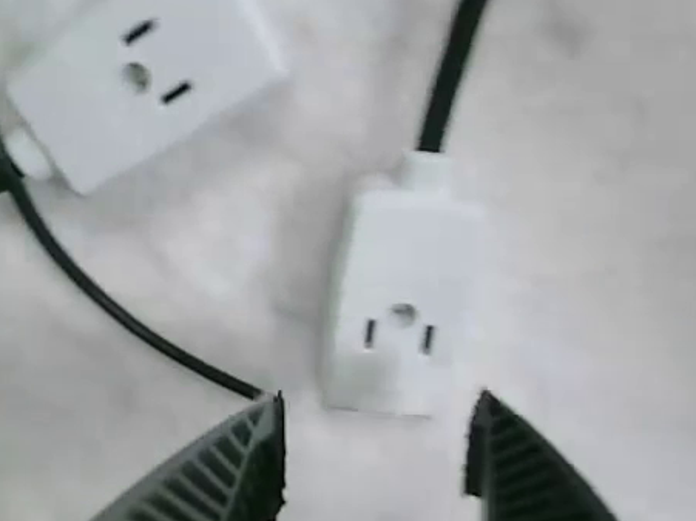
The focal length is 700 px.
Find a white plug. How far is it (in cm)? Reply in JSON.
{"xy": [405, 272], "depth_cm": 14.4}
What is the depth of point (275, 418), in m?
0.12
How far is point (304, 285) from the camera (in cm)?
14.6
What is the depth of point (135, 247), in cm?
14.4
